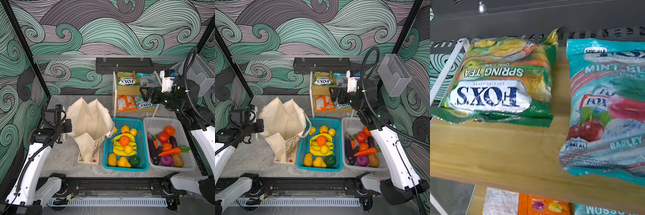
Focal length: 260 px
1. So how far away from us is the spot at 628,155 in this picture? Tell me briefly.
About 8.8 inches from the camera.
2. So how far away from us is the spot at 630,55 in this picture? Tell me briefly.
About 11.6 inches from the camera.
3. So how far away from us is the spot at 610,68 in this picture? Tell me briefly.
About 10.9 inches from the camera.
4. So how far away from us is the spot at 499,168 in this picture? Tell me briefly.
About 10.0 inches from the camera.
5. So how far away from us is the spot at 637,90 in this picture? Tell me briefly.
About 9.9 inches from the camera.
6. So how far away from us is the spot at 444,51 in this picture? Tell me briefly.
About 15.9 inches from the camera.
